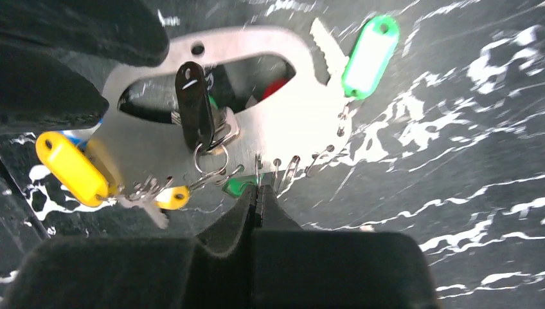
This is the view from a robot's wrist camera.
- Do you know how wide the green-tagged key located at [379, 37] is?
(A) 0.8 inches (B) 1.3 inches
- A
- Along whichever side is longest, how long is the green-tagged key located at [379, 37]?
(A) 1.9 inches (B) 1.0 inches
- A
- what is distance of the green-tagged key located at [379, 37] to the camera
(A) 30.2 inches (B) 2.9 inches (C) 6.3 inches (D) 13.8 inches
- C
